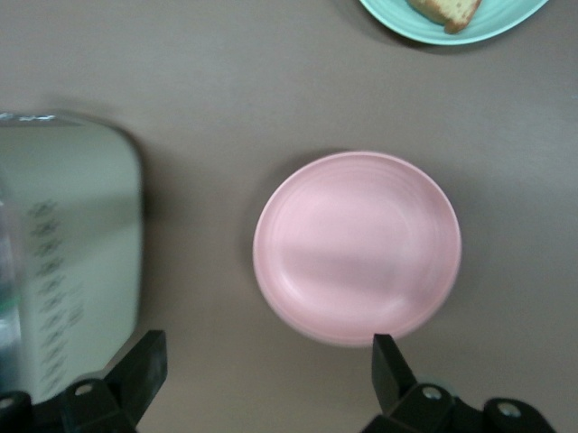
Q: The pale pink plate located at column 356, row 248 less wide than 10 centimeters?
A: Nope
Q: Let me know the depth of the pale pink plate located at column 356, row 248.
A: Close to 36.0 centimeters.
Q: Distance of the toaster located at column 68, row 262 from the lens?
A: The depth is 24.2 centimeters.
